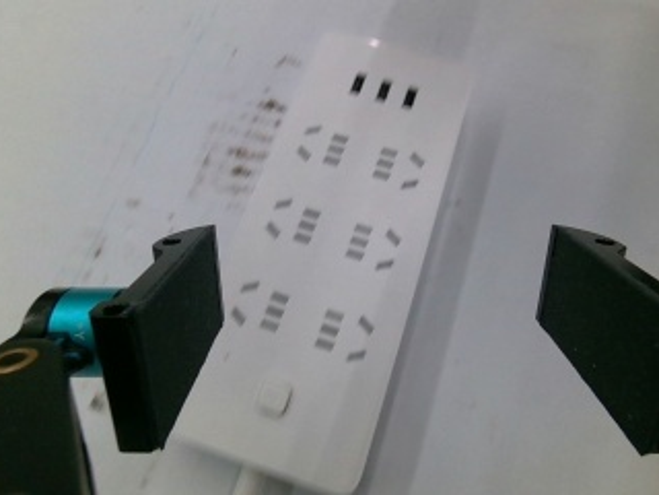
**So which is further, pixel (x=355, y=423) or pixel (x=509, y=281)?**
pixel (x=509, y=281)

**Say whether pixel (x=390, y=31) is located less than 7 in from the camera that shot this. Answer yes or no.**
no

**I'm trying to figure out if pixel (x=38, y=293) or pixel (x=163, y=277) is closer to the camera. Which?**
Pixel (x=163, y=277), I think.

